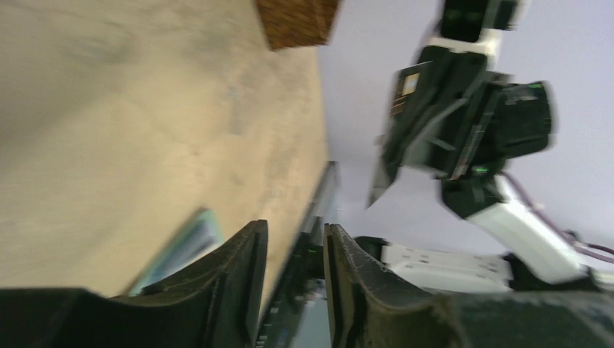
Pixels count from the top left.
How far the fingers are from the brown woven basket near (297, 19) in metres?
0.318 m
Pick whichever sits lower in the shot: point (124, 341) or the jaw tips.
point (124, 341)
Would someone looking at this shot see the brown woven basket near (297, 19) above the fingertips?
yes
